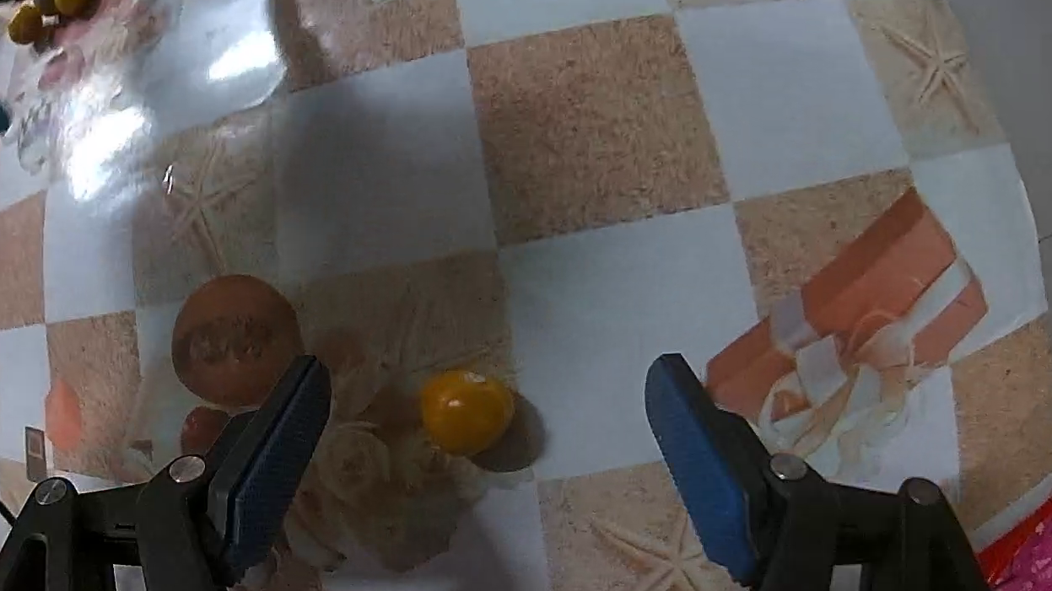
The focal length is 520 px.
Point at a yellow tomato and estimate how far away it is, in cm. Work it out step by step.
Pixel: (466, 410)
Endpoints: (420, 399), (509, 428)
Span in the image = √((509 - 420)² + (428 - 399)²) = 94 px
Real span ≈ 2.3 cm
Depth = focal length · real span / span in the image = 520 · 2.3 / 94 = 12.7 cm
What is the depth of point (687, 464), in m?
0.085
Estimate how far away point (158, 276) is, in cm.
15.5
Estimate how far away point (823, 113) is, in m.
0.131
